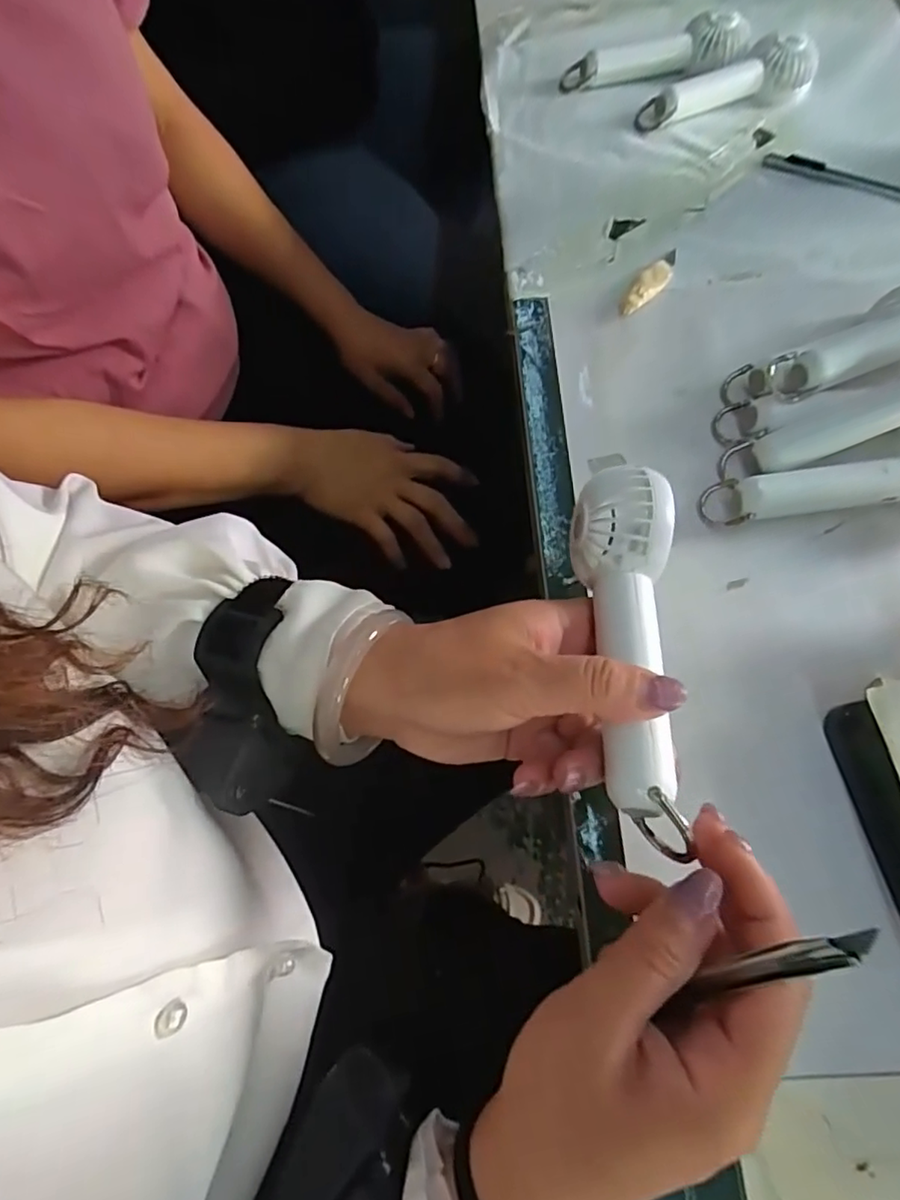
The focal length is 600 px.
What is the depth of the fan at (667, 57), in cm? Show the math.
Endpoints: (559, 88), (748, 25)
Actual size ≈ 17.0 cm
Size in pixels = sqrt((748 - 559)^2 + (88 - 25)^2) = 199 px
Depth = focal length * actual size / size in pixels = 600 * 17.0 / 199 = 51.3 cm
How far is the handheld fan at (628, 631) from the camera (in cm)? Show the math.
Endpoints: (621, 465), (625, 812)
Actual size ≈ 13.9 cm
Size in pixels = sqrt((625 - 621)^2 + (812 - 465)^2) = 347 px
Depth = focal length * actual size / size in pixels = 600 * 13.9 / 347 = 24.0 cm
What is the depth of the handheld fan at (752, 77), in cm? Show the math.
Endpoints: (638, 131), (815, 43)
Actual size ≈ 16.1 cm
Size in pixels = sqrt((815 - 638)^2 + (131 - 43)^2) = 198 px
Depth = focal length * actual size / size in pixels = 600 * 16.1 / 198 = 48.8 cm
